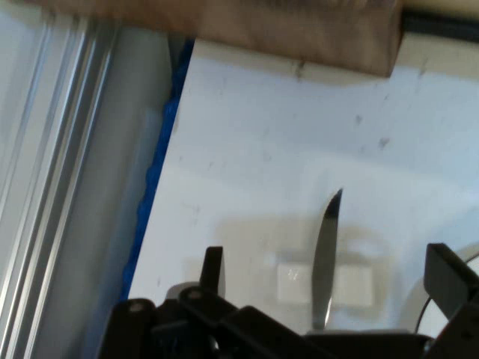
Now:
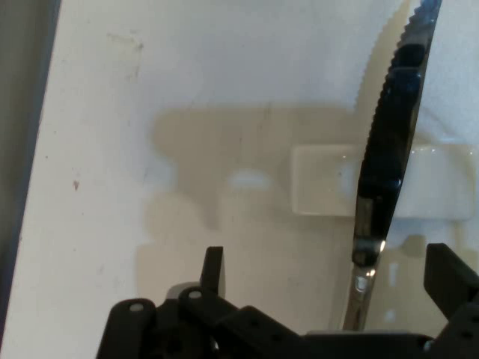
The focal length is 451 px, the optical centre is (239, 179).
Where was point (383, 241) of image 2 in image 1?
[325, 317]
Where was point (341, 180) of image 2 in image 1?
[303, 282]
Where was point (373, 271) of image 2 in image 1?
hidden
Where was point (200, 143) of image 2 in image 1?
[227, 258]
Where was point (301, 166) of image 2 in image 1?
[282, 273]
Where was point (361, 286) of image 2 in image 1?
hidden
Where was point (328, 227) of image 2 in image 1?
[298, 309]
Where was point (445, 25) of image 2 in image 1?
[354, 200]
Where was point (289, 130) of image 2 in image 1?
[276, 252]
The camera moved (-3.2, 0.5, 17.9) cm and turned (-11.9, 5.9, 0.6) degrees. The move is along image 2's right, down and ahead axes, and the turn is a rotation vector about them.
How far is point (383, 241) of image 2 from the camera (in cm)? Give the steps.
Same point in image 1: (325, 317)
Lens distortion: small
With the camera's turn undone = (325, 317) rotated by (11.9, -5.9, -0.6) degrees = (276, 217)
Disparity in x = 276 - 383 = -107 px
Pixels from centre = 276 - 239 = 37 px
Depth = (focal length * move right - pixels from centre * move ahead) / disparity = (451 * (-3.2) - 37 * 17.9) / (-107) = (-1443.2 - 662.3) / (-107) = -2105.5 / (-107) = 19.7 cm
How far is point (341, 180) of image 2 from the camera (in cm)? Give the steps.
Same point in image 1: (303, 282)
Lens distortion: small
With the camera's turn undone = (303, 282) rotated by (11.9, -5.9, -0.6) degrees = (256, 186)
Disparity in x = 256 - 341 = -85 px
Pixels from centre = 256 - 239 = 17 px
Depth = (focal length * move right - pixels from centre * move ahead) / disparity = (451 * (-3.2) - 17 * 17.9) / (-85) = (-1443.2 - 304.3) / (-85) = -1747.5 / (-85) = 20.6 cm
